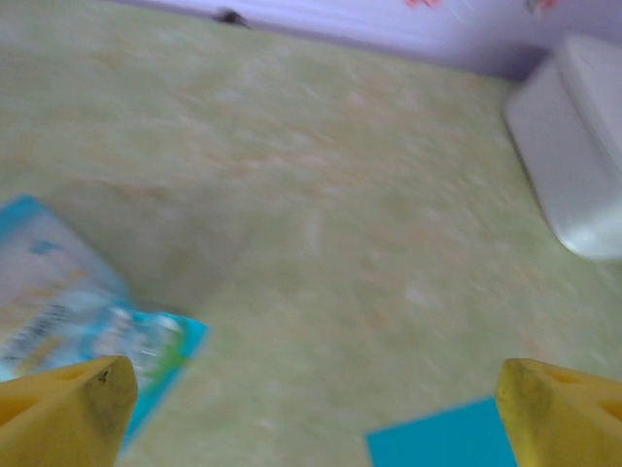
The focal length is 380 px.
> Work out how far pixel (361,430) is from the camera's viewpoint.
25.9 centimetres
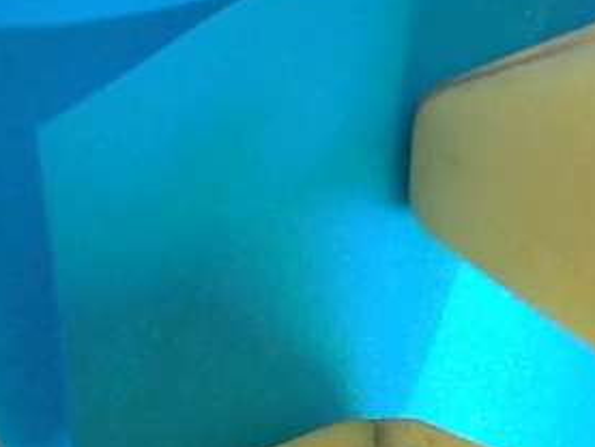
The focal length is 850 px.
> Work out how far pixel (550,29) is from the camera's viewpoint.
10.8 centimetres
